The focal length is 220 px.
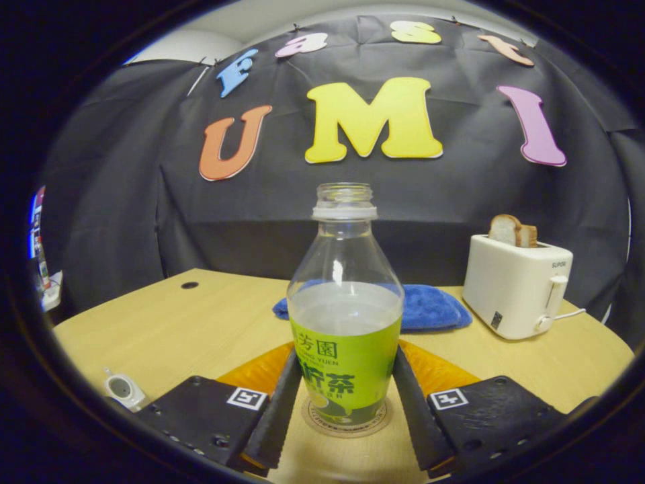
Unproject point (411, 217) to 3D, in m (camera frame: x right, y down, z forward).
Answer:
(0.198, -0.064, 0.450)

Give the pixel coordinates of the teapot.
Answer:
(123, 390)

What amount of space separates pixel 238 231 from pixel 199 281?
22.4cm

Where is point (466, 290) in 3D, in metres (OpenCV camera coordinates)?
(0.297, 0.114, 0.365)

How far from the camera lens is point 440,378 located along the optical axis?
0.229 feet

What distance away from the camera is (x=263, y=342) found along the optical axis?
11.19 inches

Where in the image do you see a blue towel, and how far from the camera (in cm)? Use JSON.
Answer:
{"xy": [432, 306], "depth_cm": 32.6}

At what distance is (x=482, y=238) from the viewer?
322mm

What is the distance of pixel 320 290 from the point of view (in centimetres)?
9.2

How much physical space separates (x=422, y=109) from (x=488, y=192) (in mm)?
289

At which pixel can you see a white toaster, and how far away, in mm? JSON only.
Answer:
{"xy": [516, 286], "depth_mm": 202}

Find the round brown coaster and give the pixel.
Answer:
[350,432]

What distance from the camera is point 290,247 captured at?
57.9 cm

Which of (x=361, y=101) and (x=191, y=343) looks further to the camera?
(x=361, y=101)

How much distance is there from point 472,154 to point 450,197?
0.141 metres

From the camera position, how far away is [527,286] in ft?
0.604

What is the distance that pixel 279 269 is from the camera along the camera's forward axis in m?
0.604

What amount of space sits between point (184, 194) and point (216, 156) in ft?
0.796

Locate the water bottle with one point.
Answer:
(345, 316)

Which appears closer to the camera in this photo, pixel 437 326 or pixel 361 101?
pixel 437 326

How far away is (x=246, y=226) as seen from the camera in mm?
627

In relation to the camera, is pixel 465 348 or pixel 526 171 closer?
pixel 465 348
